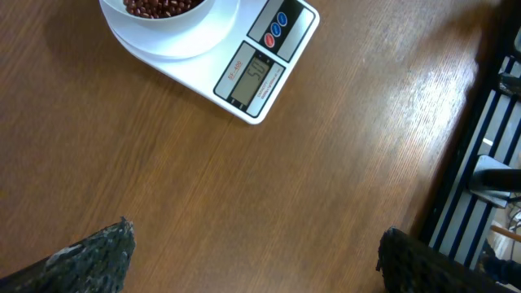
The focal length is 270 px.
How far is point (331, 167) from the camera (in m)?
0.31
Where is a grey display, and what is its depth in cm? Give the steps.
Position in the image: (256, 72)
Edges: (238, 100), (261, 62)
Size in the image = √((261 - 238)² + (100 - 62)²) = 44 px
Real size ≈ 5.0 cm
Distance = focal length × real size / size in the image = 270 × 5.0 / 44 = 30.7 cm
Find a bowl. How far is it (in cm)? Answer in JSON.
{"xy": [183, 21], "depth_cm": 23.4}
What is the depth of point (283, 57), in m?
0.29
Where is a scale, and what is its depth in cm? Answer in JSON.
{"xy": [230, 57], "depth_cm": 28.4}
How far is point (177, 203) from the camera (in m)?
0.29
